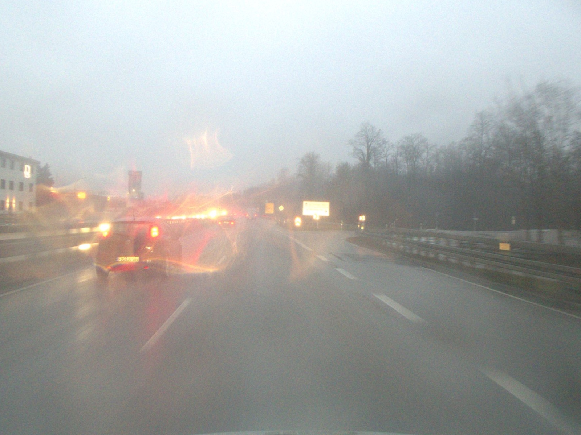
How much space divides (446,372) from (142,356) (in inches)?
129

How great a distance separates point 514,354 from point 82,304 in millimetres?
6785

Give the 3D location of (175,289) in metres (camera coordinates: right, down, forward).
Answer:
(-2.40, 1.44, 12.20)

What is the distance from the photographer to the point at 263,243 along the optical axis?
67.1 metres

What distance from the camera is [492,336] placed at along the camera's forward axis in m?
8.01

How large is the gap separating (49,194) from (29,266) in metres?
41.0

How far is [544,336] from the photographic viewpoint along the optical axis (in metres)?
8.18

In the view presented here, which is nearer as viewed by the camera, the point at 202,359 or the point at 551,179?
the point at 202,359

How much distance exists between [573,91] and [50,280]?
35.6 metres

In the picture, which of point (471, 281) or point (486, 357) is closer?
point (486, 357)

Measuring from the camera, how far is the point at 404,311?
971cm

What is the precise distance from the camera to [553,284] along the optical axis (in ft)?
45.1

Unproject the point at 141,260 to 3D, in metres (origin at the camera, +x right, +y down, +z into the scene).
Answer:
(-3.17, 0.88, 12.45)

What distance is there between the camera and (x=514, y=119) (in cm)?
3452

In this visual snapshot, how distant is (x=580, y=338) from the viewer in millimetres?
8095

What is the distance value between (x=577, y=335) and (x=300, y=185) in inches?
2326

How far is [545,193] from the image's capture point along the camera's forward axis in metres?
33.7

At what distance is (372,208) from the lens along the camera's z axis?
7184 cm

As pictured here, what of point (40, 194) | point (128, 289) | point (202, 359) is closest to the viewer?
point (202, 359)

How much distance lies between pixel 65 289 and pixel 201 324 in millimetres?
4883

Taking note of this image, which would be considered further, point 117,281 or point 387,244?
point 387,244

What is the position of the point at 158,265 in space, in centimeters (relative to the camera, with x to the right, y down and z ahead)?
(-283, 98, 1257)

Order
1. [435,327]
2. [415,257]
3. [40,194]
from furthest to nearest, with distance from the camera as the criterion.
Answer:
[40,194], [415,257], [435,327]
